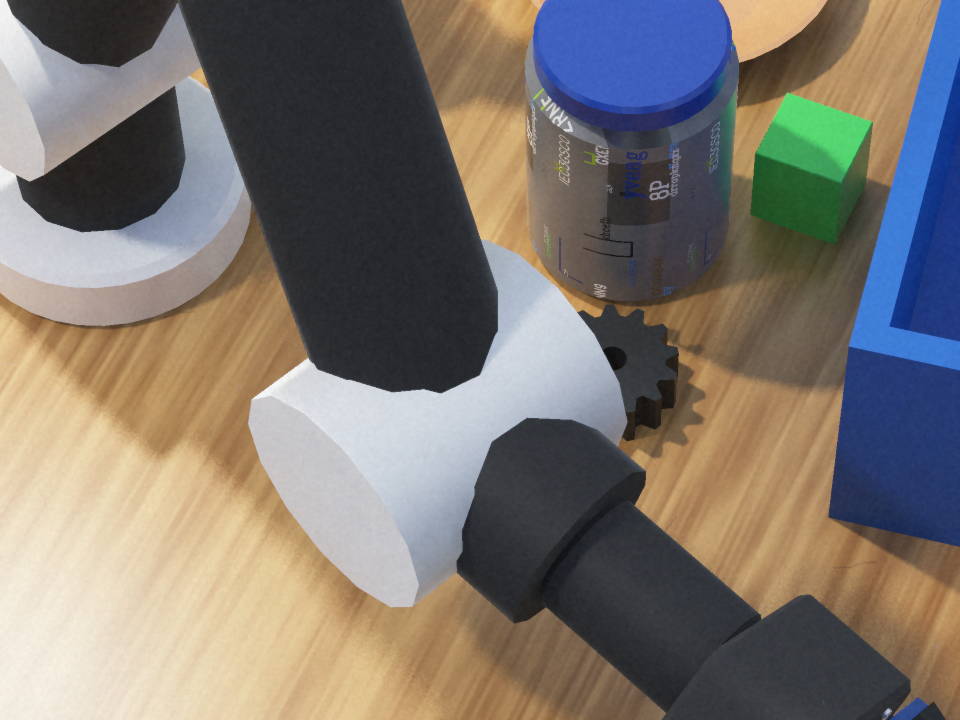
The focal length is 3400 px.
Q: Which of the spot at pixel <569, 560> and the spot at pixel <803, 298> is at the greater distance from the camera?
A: The spot at pixel <803, 298>
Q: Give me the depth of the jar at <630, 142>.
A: 133 cm
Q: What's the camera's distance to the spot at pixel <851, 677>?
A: 118 cm
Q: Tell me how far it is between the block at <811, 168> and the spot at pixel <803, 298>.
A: 6 cm
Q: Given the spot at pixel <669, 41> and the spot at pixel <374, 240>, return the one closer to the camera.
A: The spot at pixel <374, 240>
